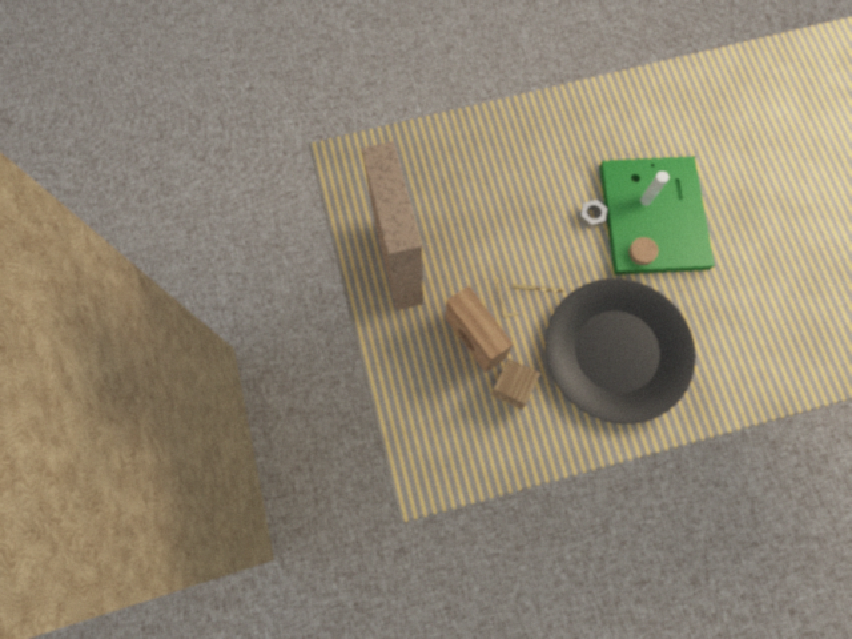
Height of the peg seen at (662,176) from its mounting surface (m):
0.067 metres
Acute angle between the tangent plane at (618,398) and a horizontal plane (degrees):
21 deg
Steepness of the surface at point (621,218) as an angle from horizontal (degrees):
0 deg
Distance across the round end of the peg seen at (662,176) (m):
0.015 metres
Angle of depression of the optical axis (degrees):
74 deg
